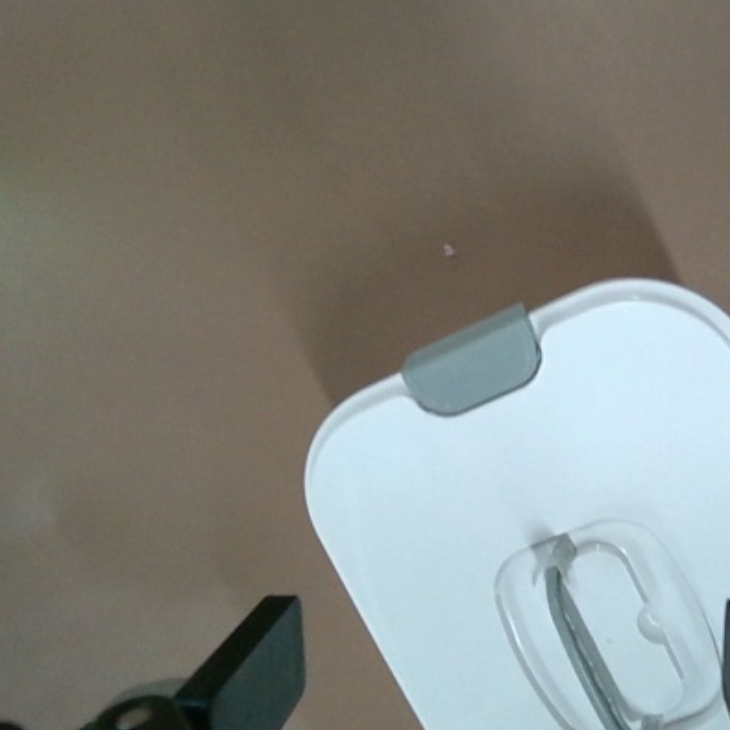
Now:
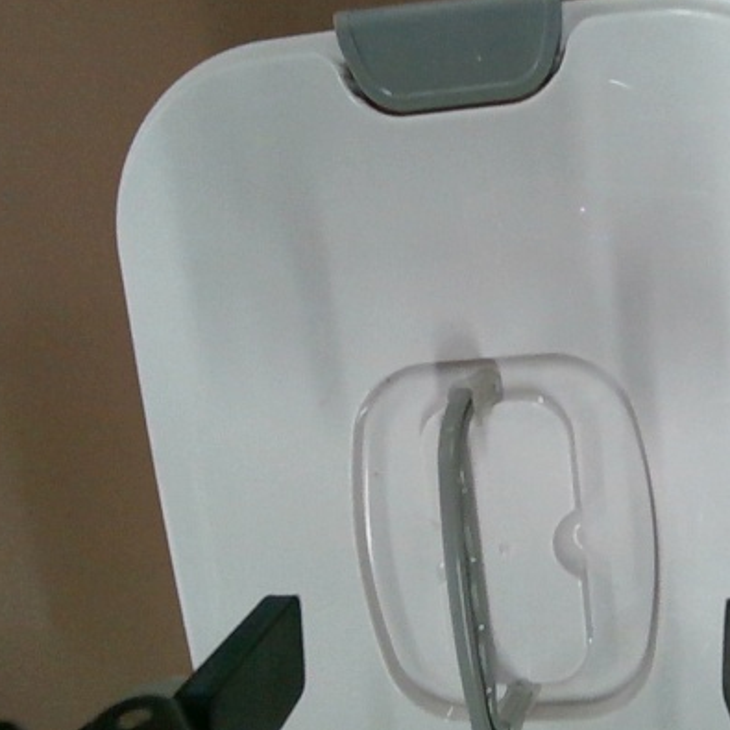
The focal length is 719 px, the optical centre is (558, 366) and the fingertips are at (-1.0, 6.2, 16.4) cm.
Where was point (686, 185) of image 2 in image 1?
[641, 404]
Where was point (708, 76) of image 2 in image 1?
[635, 337]
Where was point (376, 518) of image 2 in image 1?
[526, 644]
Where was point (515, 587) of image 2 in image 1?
[625, 662]
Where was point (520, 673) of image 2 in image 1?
[646, 711]
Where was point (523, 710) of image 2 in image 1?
out of view
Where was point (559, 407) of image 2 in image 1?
[613, 547]
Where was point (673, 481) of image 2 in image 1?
[698, 571]
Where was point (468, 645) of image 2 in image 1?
[602, 709]
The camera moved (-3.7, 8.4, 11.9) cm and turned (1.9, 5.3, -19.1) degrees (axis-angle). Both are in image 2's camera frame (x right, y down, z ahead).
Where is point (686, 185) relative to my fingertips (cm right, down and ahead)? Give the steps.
Same point in image 1: (641, 404)
Lens distortion: small
Corrected for the turn = (641, 404) rotated by (-1.9, -5.3, 19.1) degrees = (555, 441)
Shift in y = 441 - 185 = 256 px
Pixels from centre = 441 - 366 = 75 px
Depth = (focal length * move down - pixels from centre * move ahead) / shift = (719 * 8.4 - 75 * 11.9) / 256 = (6039.6 - 892.5) / 256 = 5147.1 / 256 = 20.1 cm
Right of the camera = (x - centre x) * depth / focal length = (686 - 558) * 20.1 / 719 = 3.6 cm
Down from the camera = (y - centre y) * depth / focal length = (185 - 366) * 20.1 / 719 = -5.1 cm
Offset = (right, down, depth) - fingertips = (3.6, -5.1, 20.1) - (-1.0, 6.2, 16.4) = (4.6, -11.3, 3.7) cm
Would the fingertips close on that exact spot? no
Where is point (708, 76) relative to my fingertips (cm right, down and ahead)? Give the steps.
Same point in image 1: (635, 337)
Lens distortion: small
Corrected for the turn = (635, 337) rotated by (-1.9, -5.3, 19.1) degrees = (571, 376)
Shift in y = 376 - 76 = 300 px
Pixels from centre = 376 - 366 = 10 px
Depth = (focal length * move down - pixels from centre * move ahead) / shift = (719 * 8.4 - 10 * 11.9) / 300 = (6039.6 - 119) / 300 = 5920.6 / 300 = 19.7 cm
Right of the camera = (x - centre x) * depth / focal length = (708 - 558) * 19.7 / 719 = 4.1 cm
Down from the camera = (y - centre y) * depth / focal length = (76 - 366) * 19.7 / 719 = -7.9 cm
Offset = (right, down, depth) - fingertips = (4.1, -7.9, 19.7) - (-1.0, 6.2, 16.4) = (5.1, -14.1, 3.3) cm
Would the fingertips close on that exact spot? no
